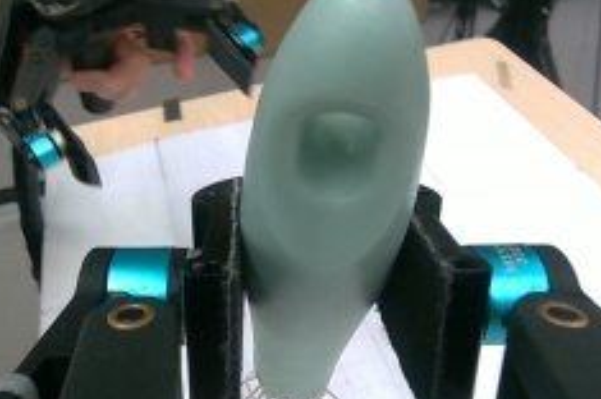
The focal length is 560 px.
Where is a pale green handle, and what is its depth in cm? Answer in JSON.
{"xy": [333, 159], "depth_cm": 7.5}
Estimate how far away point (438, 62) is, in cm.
71.6
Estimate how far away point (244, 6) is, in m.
1.912
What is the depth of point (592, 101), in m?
1.740
